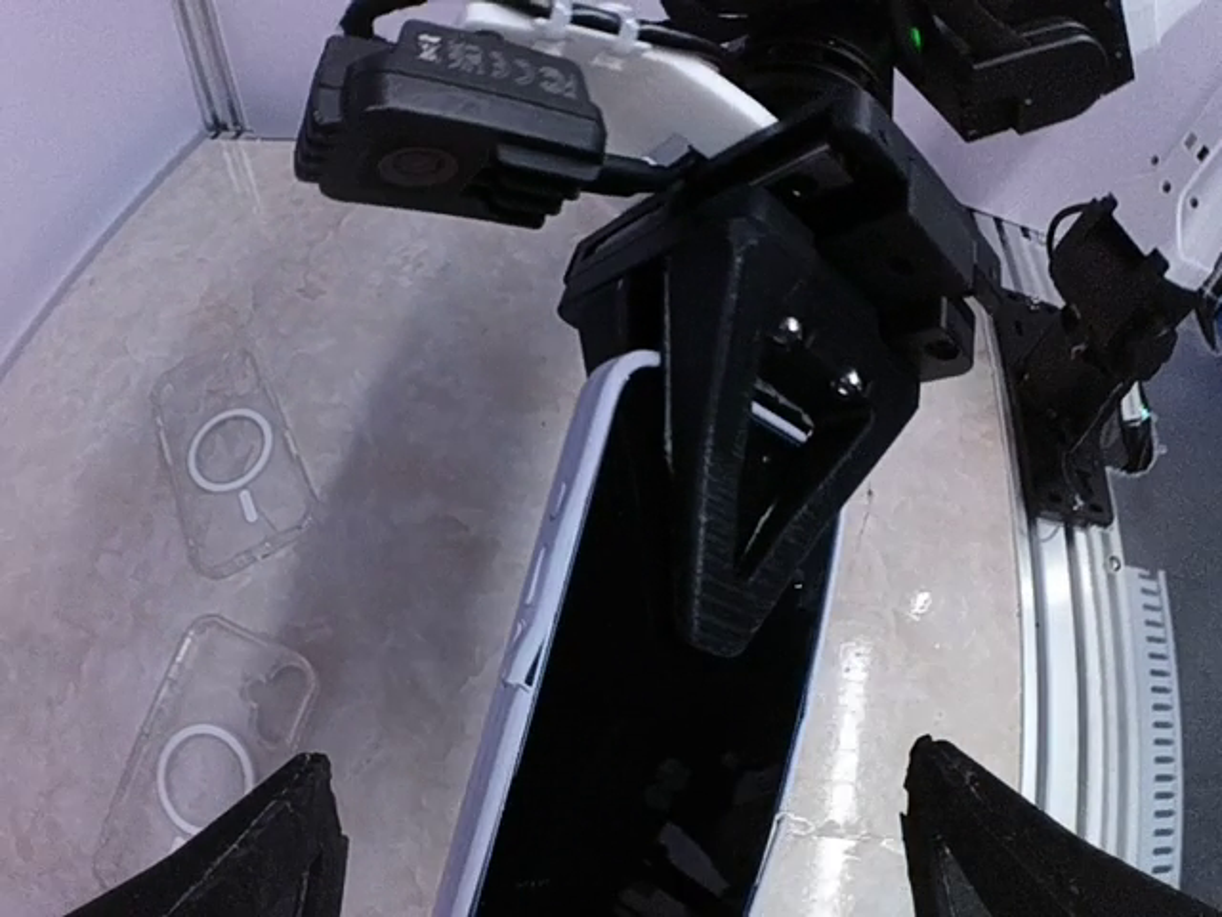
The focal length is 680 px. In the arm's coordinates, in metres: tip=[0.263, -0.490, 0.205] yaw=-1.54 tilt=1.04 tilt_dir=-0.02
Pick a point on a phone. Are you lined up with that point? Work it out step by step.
Phone: at (625, 788)
Where the gripper would land if lowered straight down: (611, 804)
Offset right in the image ≈ 0.003 m
Offset up in the image ≈ 0.004 m
Image right, in the arm's axes = (cos(yaw), sin(yaw)) = (cos(-1.54), sin(-1.54)) = (0.031, -1.000)
Image up, in the arm's axes = (-sin(yaw), cos(yaw)) = (1.000, 0.031)
Move = offset right * image right + offset up * image up = 0.003 * (0.031, -1.000) + 0.004 * (1.000, 0.031) = (0.004, -0.003) m
New position = tip + move = (0.263, -0.490) + (0.004, -0.003) = (0.267, -0.493) m
Length of the move = sqrt(0.004^2 + (-0.003)^2) = 0.005 m
Lined up (within 0.02 m)? 0.005 < 0.02, so yes
